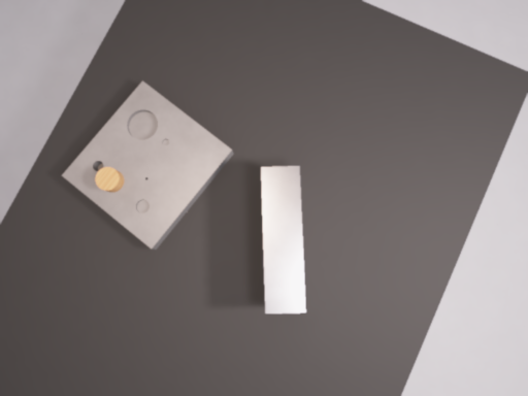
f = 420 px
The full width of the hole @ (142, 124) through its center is 5 cm.
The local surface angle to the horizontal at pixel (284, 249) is 0 degrees.
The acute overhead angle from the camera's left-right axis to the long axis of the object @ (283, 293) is 88 degrees.
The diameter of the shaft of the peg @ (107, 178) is 4 cm.
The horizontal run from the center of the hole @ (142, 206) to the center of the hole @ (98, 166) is 10 cm.
